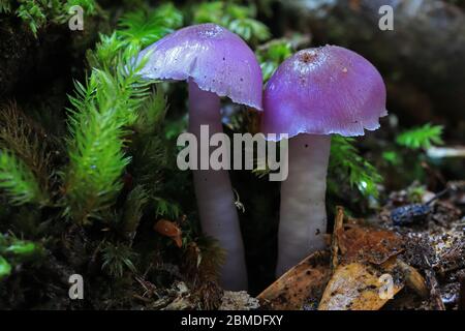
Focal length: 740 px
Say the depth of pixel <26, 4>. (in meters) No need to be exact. 0.17
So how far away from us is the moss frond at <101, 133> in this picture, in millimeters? 150
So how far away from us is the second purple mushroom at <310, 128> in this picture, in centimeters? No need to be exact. 16
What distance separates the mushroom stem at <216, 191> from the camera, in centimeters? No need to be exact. 18
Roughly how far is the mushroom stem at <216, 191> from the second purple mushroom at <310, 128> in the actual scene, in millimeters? 33
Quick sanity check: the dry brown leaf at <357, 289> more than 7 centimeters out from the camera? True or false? true
